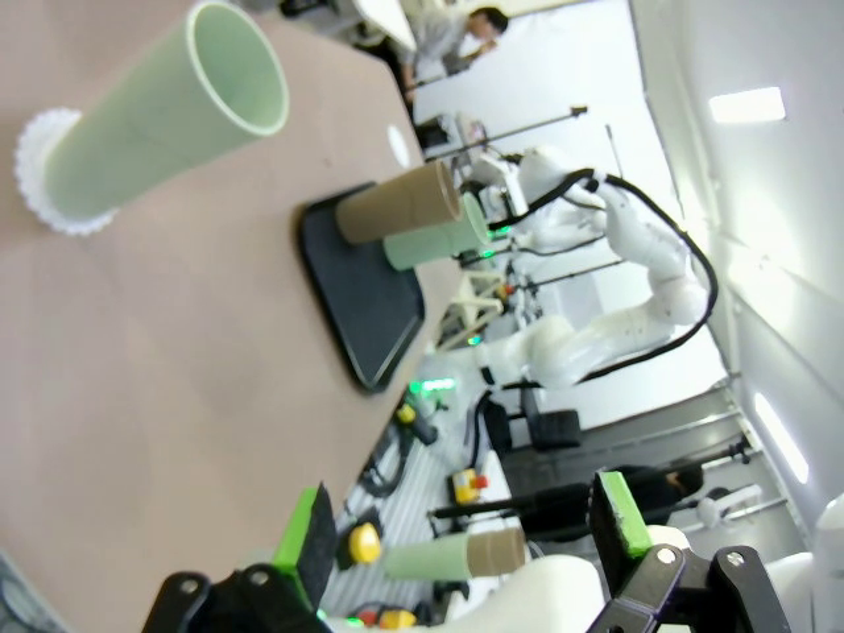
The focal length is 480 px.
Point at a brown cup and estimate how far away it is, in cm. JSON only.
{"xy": [420, 198], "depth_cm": 59.3}
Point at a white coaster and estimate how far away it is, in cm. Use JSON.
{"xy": [45, 131], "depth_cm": 23.8}
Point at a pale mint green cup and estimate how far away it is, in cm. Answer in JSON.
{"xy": [206, 92], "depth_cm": 19.1}
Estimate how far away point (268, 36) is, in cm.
56.7
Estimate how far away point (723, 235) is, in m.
3.152
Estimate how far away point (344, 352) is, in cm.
59.0
